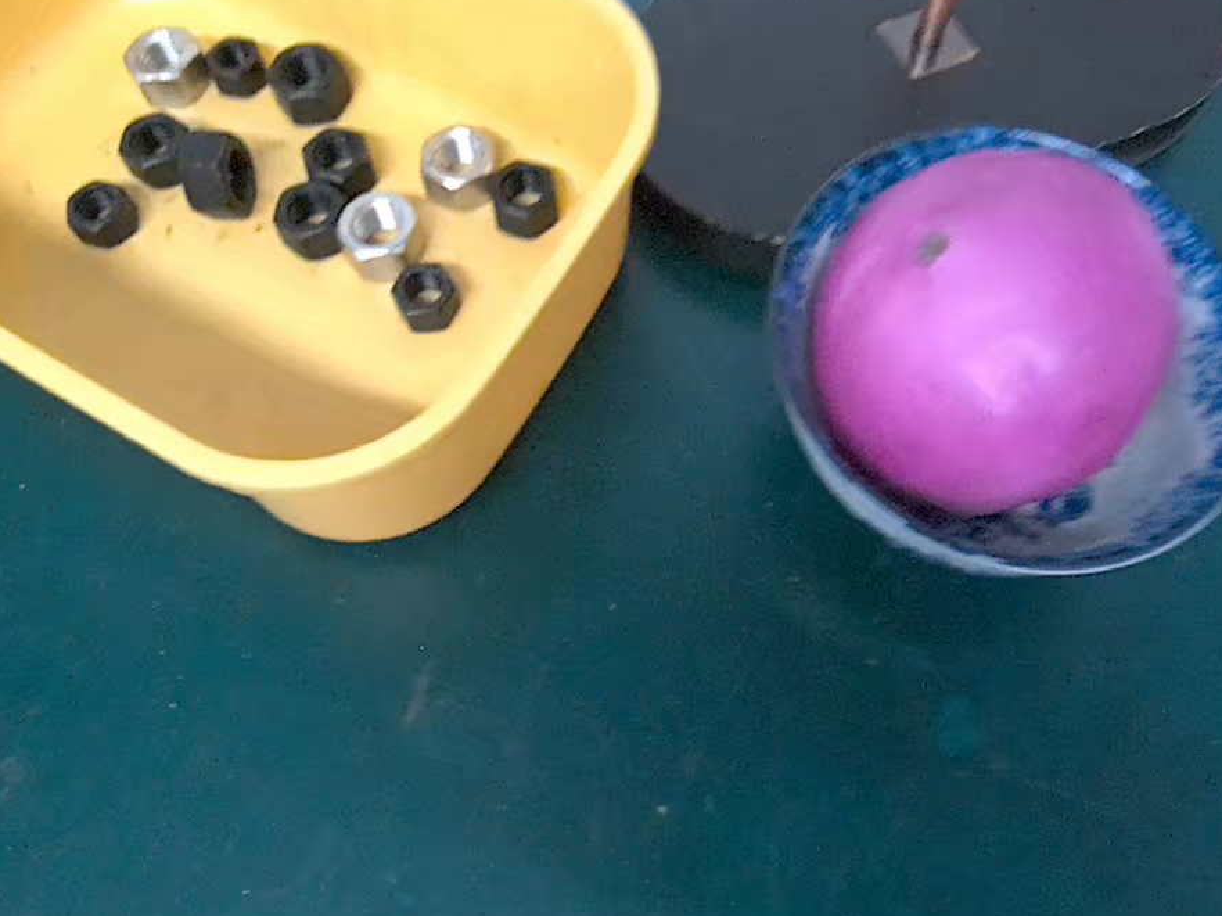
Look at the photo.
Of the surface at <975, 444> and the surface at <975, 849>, the surface at <975, 444> is higher.
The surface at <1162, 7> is 0.8in above the tabletop.
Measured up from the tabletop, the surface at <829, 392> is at 2.0in.
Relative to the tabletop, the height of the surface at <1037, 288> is 3.2in.
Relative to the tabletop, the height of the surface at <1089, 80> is 0.7in.
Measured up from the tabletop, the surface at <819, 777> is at 0.0in.
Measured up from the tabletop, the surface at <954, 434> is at 2.4in.
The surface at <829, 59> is 0.8in above the tabletop.
